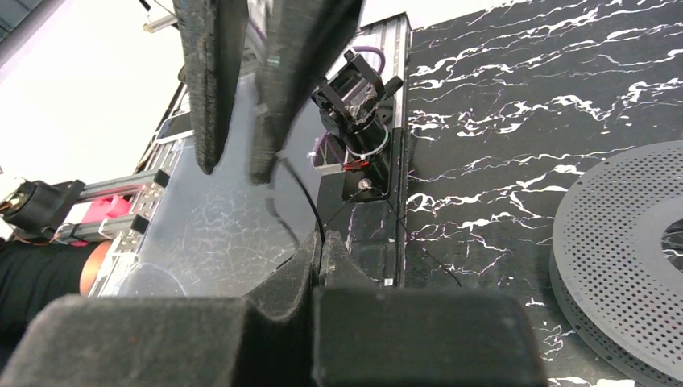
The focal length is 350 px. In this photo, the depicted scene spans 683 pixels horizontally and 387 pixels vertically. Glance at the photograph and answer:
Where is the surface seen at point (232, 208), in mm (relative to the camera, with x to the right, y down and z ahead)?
(-189, 19, 601)

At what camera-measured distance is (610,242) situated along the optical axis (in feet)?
0.918

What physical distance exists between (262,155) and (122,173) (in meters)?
2.625

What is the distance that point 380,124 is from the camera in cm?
49.4

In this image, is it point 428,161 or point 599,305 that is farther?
point 428,161

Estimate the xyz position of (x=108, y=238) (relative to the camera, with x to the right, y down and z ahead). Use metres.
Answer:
(-0.478, 0.084, 0.707)

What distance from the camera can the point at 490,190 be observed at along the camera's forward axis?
418mm

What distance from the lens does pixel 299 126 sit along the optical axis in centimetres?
64.0

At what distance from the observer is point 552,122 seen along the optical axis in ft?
1.416

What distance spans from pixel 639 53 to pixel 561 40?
9.5cm

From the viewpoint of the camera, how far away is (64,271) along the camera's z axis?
727mm

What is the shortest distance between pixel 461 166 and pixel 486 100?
11.6cm

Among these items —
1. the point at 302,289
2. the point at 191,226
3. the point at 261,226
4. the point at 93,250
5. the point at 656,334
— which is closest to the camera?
the point at 302,289

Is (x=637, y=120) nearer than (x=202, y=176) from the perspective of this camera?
Yes

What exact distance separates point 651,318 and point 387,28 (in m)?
0.628

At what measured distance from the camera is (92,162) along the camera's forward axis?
2123 millimetres

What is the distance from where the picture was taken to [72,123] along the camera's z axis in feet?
6.667
